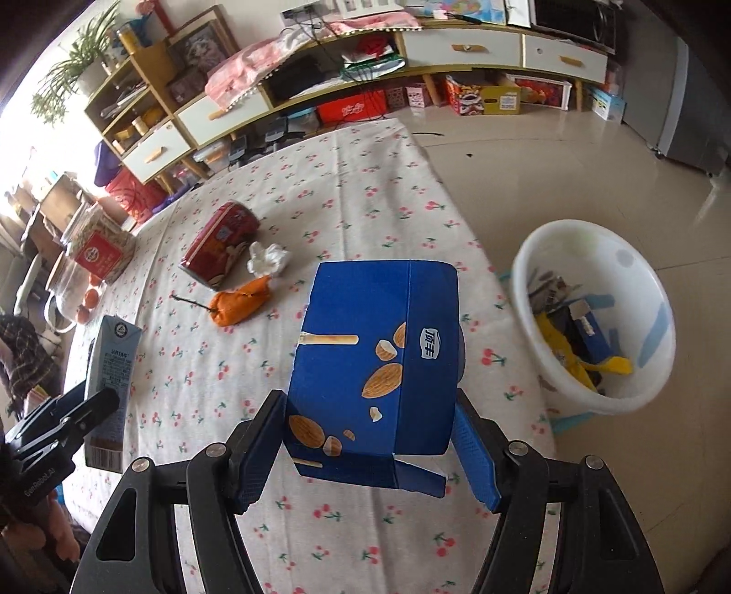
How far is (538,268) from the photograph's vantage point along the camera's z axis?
0.874ft

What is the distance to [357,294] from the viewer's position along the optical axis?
0.12 meters

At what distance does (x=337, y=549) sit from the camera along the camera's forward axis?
0.456 feet

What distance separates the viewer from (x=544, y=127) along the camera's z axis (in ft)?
2.42

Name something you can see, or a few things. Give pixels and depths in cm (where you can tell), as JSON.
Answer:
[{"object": "white trash basin", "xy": [594, 311]}, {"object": "dark-blue snack box", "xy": [379, 366], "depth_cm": 10.7}, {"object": "crumpled tissue", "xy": [267, 258], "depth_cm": 23.8}, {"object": "orange wrapper", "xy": [240, 304], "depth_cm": 22.3}]

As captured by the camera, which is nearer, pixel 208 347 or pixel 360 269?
pixel 360 269

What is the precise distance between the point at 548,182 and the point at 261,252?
801 millimetres

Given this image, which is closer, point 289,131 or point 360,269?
point 360,269

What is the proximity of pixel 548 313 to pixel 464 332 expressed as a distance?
0.20 metres

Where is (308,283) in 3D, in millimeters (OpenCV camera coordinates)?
(-50, -33, 235)

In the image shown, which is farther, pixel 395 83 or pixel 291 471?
pixel 395 83

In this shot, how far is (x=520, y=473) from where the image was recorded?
0.06m

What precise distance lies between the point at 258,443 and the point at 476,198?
0.74 metres

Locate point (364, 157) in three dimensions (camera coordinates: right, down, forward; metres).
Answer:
(-0.004, -0.195, 0.294)

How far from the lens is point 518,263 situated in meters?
0.20

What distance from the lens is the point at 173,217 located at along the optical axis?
36.4 cm

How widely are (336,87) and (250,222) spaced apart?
925mm

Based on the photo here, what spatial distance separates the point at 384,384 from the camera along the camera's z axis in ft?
0.34
